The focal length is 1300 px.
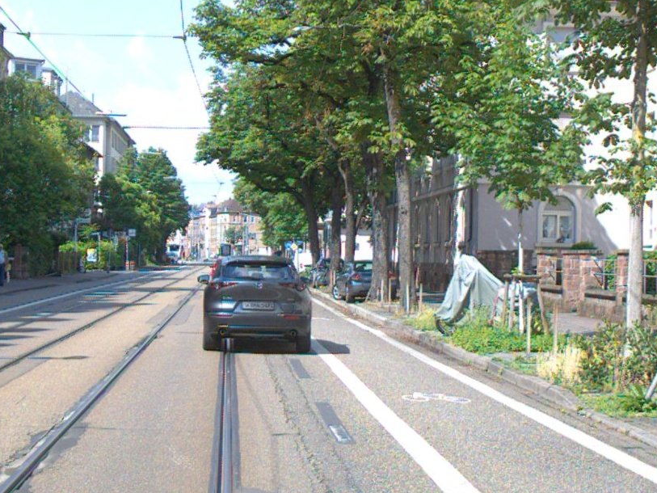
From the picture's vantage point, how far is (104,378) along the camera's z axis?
647 inches

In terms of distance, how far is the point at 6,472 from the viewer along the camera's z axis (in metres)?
9.20

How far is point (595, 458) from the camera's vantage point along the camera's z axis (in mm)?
10752

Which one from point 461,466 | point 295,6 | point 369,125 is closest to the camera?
point 461,466

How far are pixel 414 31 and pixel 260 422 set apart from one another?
2442 cm

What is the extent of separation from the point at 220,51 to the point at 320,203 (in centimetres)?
3070

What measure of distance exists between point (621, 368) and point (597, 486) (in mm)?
6618

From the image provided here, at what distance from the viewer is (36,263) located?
2948 inches

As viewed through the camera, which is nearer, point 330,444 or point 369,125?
point 330,444

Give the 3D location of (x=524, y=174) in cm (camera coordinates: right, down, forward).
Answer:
(350, -123, 2365)

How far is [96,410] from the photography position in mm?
13142

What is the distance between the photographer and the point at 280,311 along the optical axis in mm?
20314

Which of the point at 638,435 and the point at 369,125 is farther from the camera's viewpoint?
the point at 369,125

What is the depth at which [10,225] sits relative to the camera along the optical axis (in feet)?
238

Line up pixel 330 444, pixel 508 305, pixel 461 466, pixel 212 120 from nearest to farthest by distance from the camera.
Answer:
pixel 461 466 → pixel 330 444 → pixel 508 305 → pixel 212 120

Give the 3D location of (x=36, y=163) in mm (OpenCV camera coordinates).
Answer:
(-16334, -4418, 72335)

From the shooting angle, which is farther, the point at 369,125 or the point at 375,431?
the point at 369,125

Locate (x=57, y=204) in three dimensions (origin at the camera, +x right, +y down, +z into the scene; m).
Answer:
(-15.27, -2.30, 72.94)

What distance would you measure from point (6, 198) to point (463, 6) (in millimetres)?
40602

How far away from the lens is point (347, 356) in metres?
21.0

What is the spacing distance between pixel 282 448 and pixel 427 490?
2.11 metres

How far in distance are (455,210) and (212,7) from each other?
1676cm

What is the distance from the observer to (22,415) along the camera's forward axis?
1254 centimetres
